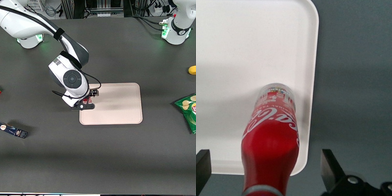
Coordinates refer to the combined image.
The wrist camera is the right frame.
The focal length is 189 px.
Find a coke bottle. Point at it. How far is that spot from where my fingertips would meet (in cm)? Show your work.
Where the fingertips would meet: at (264, 153), depth ≈ 15.5 cm
Coke bottle: at (271, 132), depth ≈ 14.7 cm
Ahead = object depth - fingertip depth = 14.7 - 15.5 = -0.8 cm
Right of the fingertips ≈ 0.6 cm
Down from the fingertips ≈ -1.9 cm
Distance = √(ahead² + right² + down²) = √((-0.8)² + 0.6² + (-1.9)²) = 2.1 cm
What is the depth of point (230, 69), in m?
0.259
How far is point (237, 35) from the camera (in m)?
0.245
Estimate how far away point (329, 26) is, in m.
0.241
